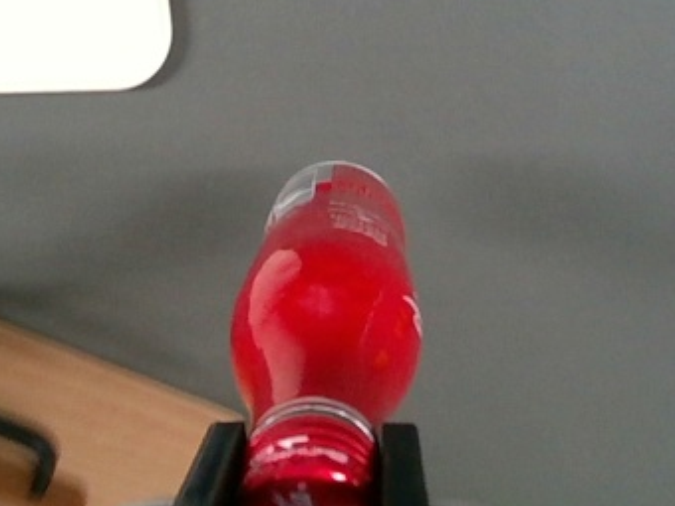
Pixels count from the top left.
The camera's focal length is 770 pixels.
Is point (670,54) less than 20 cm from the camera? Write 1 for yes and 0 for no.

0

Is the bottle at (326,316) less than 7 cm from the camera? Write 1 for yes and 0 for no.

0

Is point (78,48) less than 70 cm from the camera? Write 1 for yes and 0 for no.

1

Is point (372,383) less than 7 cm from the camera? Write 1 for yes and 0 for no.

0

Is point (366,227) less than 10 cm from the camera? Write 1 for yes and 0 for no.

0

